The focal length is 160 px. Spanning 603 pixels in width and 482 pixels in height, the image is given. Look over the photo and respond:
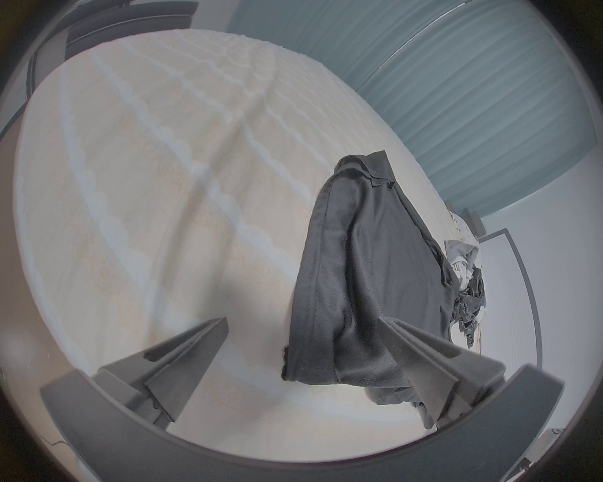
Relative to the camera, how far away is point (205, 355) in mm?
64

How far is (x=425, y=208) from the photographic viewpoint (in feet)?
1.51

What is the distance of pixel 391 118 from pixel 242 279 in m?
1.62

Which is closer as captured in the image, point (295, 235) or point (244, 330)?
point (244, 330)

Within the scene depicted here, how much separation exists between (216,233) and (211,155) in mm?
71

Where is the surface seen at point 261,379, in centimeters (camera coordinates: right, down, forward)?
(-2.4, 8.6, 8.0)

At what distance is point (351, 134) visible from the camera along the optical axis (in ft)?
1.02

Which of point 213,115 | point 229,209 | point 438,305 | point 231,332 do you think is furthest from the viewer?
point 438,305

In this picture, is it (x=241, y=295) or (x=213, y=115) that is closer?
(x=241, y=295)

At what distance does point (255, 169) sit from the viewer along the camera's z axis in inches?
5.20

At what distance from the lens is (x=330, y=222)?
0.512 feet

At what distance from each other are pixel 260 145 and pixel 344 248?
0.13m

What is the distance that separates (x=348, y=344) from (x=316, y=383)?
0.04m

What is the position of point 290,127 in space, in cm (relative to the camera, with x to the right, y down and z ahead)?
(-1.3, -14.8, 18.8)

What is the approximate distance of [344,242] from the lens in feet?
0.51

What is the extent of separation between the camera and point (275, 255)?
4.53 inches

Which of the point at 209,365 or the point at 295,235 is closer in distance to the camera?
the point at 209,365

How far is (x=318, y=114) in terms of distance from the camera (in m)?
0.26

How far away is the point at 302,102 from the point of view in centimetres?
24.8

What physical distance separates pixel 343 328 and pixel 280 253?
0.08m

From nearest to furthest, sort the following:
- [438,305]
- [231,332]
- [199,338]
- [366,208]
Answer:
[199,338], [231,332], [366,208], [438,305]

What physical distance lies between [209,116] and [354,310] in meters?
0.23

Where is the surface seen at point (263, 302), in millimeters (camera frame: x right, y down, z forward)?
(-24, 40, 99)
